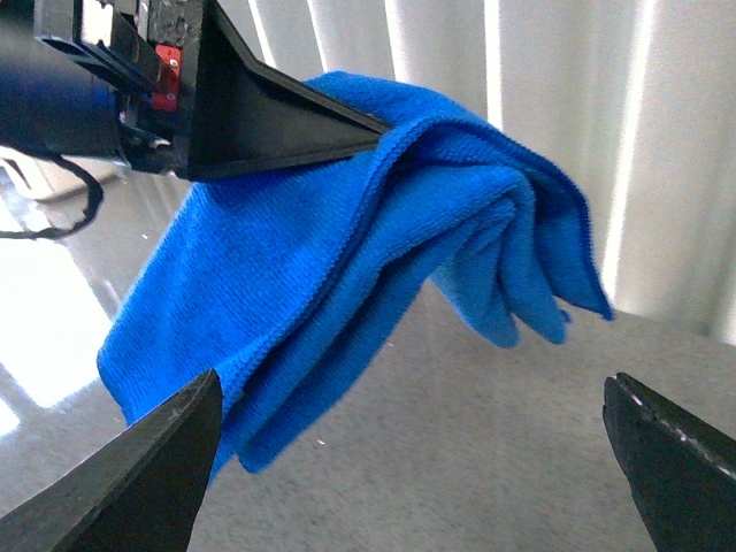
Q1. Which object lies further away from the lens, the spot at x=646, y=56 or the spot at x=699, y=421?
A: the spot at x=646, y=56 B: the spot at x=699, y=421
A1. A

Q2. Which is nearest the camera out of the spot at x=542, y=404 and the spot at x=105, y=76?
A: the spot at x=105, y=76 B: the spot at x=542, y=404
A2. A

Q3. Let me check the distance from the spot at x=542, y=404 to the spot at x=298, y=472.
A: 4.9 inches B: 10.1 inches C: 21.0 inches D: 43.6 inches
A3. B

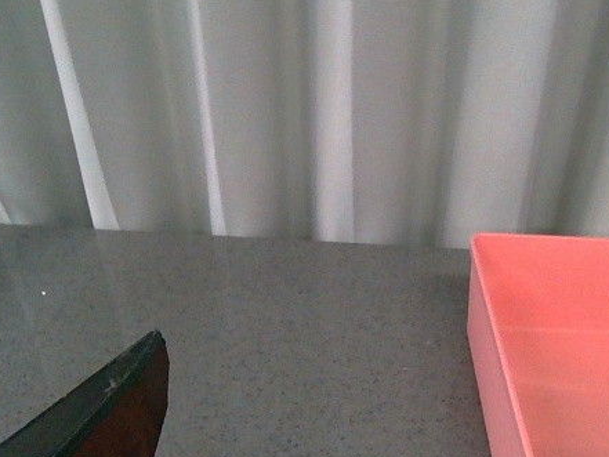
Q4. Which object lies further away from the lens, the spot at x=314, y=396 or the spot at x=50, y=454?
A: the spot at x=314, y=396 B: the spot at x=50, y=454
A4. A

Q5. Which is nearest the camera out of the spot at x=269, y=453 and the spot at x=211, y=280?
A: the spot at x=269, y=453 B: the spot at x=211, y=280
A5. A

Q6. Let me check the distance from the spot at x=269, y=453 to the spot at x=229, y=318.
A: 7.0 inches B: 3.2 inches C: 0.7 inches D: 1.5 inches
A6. A

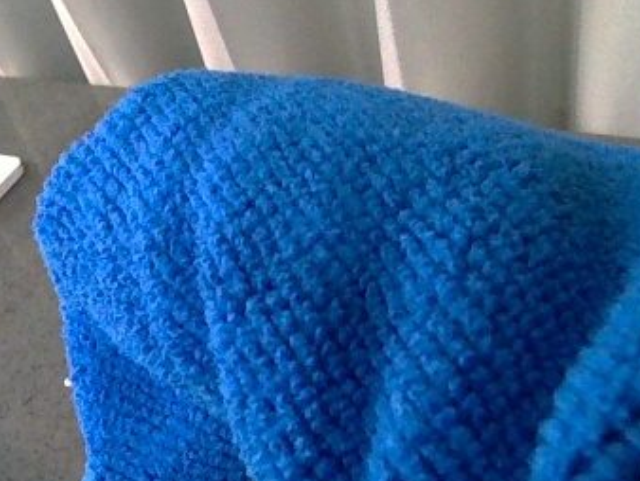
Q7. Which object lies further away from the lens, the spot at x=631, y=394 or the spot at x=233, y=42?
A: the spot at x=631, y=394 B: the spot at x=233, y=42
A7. B

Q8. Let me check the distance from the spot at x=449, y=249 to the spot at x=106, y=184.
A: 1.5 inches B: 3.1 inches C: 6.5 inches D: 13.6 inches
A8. A

